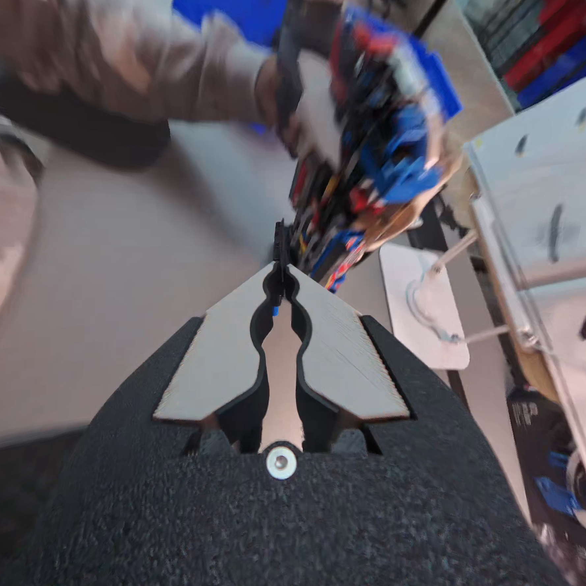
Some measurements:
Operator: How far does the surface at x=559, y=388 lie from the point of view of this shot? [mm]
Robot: 275
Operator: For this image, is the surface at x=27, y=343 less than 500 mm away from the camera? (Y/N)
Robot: Y
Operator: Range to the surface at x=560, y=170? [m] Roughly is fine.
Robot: 0.32
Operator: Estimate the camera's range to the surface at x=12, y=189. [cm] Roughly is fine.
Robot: 26
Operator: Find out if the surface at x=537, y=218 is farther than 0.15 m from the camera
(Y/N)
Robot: Y
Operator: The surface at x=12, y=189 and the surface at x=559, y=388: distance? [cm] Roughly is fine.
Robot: 58
